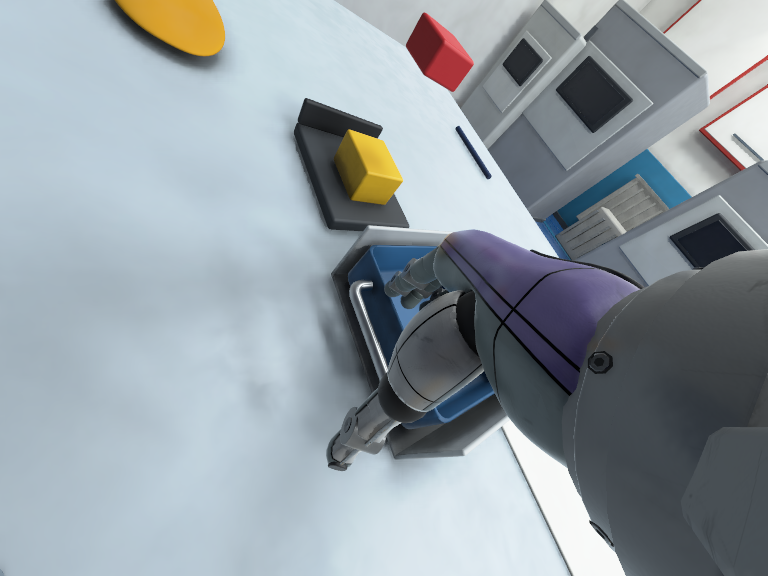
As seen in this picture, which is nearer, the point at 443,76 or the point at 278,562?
the point at 278,562

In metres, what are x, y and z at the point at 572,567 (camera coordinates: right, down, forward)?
(0.183, 0.271, 0.266)

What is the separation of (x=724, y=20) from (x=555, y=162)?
2042 millimetres

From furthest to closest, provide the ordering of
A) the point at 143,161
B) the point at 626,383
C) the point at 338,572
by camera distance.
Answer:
the point at 143,161
the point at 338,572
the point at 626,383

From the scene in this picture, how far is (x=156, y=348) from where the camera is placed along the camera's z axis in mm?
179

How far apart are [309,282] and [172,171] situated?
0.154 metres

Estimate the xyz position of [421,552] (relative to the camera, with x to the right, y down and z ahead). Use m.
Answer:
(0.028, 0.198, 0.205)

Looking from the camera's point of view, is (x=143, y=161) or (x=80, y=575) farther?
(x=143, y=161)

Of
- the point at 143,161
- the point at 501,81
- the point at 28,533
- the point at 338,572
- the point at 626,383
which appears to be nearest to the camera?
the point at 626,383

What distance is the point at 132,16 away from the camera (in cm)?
28.5

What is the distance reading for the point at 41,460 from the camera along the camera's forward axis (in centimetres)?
13.4

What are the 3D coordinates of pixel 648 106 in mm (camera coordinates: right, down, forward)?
(2072, -1422, 2150)

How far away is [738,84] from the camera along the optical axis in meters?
2.642

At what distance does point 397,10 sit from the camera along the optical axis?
7.473 feet

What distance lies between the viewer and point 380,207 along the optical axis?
0.357m

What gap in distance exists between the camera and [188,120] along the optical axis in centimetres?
28.1

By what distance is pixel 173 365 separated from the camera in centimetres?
17.9

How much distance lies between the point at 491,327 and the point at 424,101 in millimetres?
829

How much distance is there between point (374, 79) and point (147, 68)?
45.9cm

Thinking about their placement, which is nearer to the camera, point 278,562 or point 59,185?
point 278,562

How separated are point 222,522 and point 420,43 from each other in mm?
374

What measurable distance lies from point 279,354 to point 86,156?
21.3 cm

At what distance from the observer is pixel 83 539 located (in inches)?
5.11
